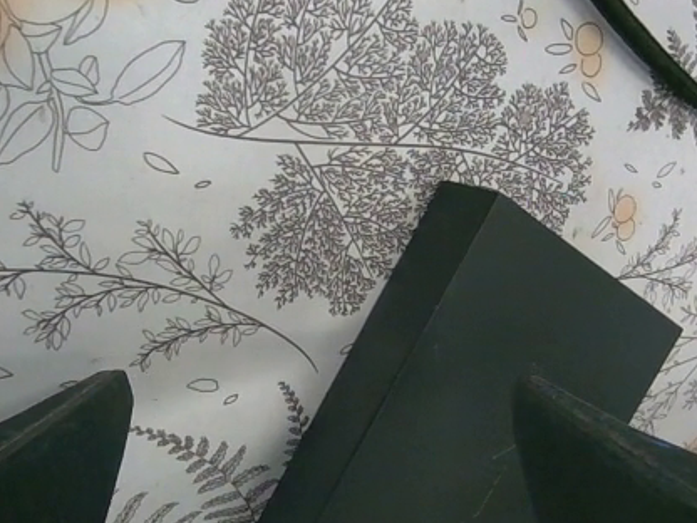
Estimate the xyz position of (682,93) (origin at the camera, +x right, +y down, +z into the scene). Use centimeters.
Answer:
(10.9, -5.5, 22.2)

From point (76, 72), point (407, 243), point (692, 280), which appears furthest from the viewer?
point (692, 280)

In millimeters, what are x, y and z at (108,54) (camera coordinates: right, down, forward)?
(-53, -45, 145)

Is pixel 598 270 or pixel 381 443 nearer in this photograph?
pixel 381 443

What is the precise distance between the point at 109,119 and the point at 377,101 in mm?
69

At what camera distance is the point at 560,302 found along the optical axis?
0.192m

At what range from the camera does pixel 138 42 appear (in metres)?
0.148

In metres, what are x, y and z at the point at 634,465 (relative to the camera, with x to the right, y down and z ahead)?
(0.040, 0.029, 0.092)

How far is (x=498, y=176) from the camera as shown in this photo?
203 mm

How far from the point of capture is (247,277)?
0.172 meters

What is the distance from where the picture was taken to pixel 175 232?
0.161 meters

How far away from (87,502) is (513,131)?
0.502 feet

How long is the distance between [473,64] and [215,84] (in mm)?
75

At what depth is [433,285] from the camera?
175mm

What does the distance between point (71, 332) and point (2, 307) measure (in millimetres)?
16

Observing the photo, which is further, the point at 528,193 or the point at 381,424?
the point at 528,193

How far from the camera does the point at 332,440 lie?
18.0 centimetres

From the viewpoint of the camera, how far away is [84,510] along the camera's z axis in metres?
0.119

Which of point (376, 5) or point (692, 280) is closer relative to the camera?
point (376, 5)

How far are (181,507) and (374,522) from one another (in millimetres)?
54

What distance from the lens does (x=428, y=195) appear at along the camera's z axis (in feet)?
0.631

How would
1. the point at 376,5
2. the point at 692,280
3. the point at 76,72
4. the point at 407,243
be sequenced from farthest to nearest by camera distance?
1. the point at 692,280
2. the point at 407,243
3. the point at 376,5
4. the point at 76,72

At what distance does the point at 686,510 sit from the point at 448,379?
4.04 inches
